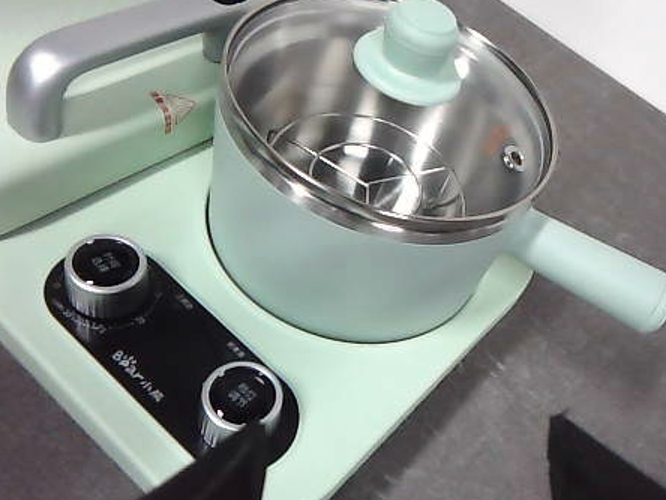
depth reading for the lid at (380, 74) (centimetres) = 28.6
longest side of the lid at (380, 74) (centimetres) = 15.5
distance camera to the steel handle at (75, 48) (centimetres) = 29.4
